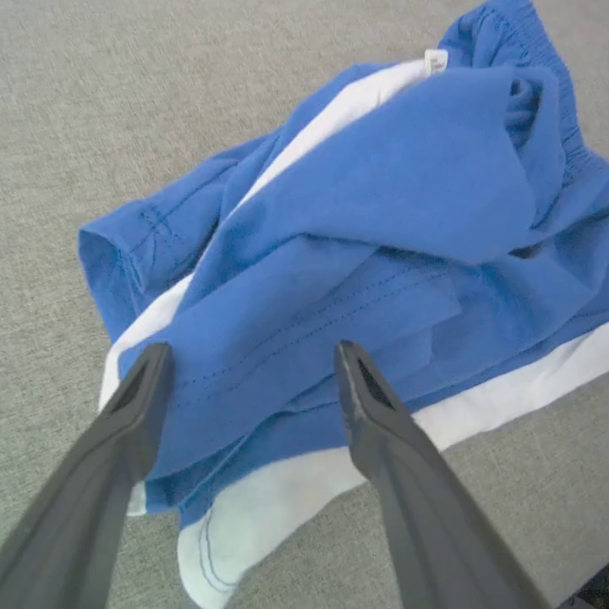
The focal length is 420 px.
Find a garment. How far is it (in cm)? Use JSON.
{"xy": [419, 227], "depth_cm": 12.2}
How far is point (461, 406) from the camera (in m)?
0.161
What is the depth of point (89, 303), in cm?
15.0
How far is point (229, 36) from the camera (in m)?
0.214
